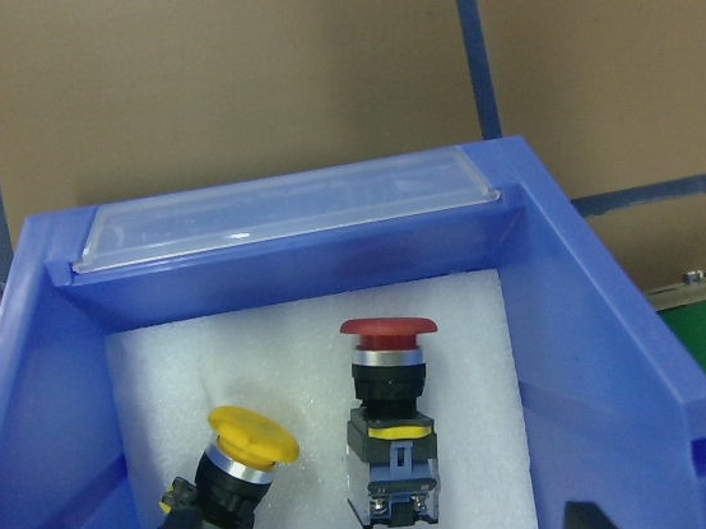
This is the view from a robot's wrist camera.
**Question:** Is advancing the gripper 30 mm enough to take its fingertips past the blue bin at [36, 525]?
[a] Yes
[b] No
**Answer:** a

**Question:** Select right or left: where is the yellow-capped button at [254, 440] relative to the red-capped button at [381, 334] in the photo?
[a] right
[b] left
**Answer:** b

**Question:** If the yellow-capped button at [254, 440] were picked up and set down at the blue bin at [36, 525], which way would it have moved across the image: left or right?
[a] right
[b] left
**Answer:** b

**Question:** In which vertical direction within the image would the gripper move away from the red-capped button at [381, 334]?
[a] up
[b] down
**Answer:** b

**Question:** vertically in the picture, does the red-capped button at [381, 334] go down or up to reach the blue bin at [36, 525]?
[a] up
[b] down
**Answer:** b

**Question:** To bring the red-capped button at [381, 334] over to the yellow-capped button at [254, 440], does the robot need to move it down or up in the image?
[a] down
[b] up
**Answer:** a

